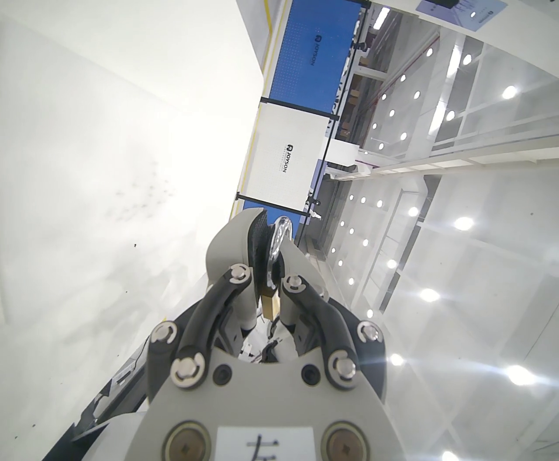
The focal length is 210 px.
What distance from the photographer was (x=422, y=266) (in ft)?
21.612

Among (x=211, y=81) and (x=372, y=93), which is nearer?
(x=211, y=81)

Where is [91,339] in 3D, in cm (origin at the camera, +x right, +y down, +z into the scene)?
(-22.1, 13.2, 24.0)

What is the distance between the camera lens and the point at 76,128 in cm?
14.9

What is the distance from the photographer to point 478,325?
4.801m

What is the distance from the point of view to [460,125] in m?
5.402

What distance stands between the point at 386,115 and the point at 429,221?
16.041 feet

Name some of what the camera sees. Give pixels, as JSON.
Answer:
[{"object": "silver shackle", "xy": [280, 237]}]

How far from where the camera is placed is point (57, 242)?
16.2 cm

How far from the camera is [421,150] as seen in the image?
6493mm

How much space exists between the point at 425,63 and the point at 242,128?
9.758 meters

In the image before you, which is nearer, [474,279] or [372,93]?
[474,279]

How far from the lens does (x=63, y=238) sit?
166mm

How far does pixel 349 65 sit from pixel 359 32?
41.8 cm

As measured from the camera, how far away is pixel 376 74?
8559 millimetres

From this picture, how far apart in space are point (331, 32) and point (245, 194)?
2628mm

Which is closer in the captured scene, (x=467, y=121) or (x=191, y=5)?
(x=191, y=5)

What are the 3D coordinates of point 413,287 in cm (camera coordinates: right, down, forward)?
(463.5, 184.8, 667.2)
